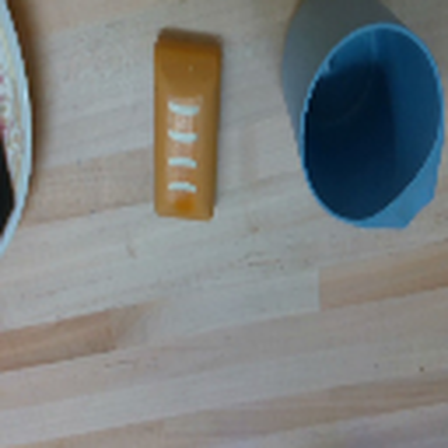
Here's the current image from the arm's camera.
Say right or left: which way should the blue mug move to be centred horizontally in this photo?
left
Is the width of the orange block located at [187, 124] shorter than 90 millimetres?
yes
Look at the orange block located at [187, 124]: is the blue mug to its left or its right in the photo?
right
